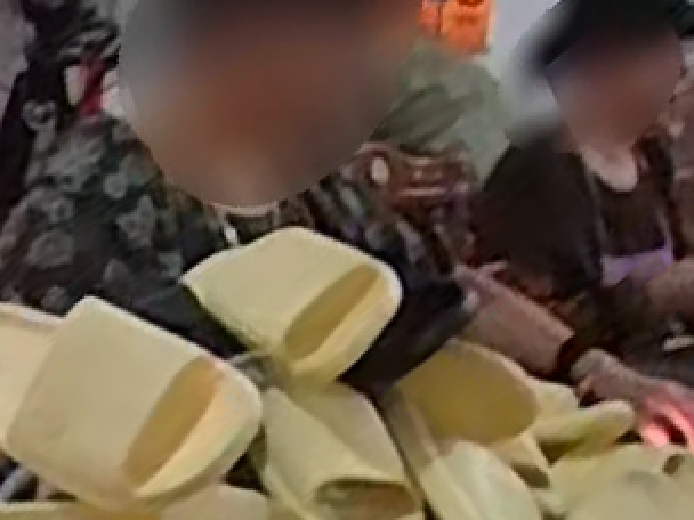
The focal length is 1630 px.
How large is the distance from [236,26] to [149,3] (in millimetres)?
98

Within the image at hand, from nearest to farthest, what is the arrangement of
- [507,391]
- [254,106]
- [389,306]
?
1. [389,306]
2. [507,391]
3. [254,106]

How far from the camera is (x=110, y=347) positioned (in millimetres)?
945

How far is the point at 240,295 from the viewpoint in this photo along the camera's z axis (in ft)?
3.668

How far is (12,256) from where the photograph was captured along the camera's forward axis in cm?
172.8

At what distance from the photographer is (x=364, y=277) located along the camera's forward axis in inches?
43.01

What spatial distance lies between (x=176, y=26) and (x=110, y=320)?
0.850m

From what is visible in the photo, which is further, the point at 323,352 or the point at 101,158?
the point at 101,158

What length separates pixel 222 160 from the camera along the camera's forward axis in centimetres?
190.7

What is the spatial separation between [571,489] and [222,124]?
0.755m

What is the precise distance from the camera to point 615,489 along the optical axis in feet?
4.158

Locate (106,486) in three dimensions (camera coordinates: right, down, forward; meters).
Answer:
(-0.143, 0.135, 0.959)

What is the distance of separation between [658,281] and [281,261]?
190.2 centimetres

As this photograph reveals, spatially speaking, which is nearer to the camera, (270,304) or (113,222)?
(270,304)

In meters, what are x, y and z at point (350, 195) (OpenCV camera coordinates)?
(0.004, -0.081, 2.039)

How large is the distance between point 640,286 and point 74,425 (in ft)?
6.931

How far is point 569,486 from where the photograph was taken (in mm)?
1277

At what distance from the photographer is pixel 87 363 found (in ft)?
3.094

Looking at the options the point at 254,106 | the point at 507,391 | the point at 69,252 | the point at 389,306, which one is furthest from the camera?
the point at 254,106

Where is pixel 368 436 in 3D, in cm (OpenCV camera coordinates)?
(1.5, 12.1, 112.3)

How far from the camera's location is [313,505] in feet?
3.531

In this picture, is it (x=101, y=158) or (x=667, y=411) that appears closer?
(x=101, y=158)

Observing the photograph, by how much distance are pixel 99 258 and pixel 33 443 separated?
732mm
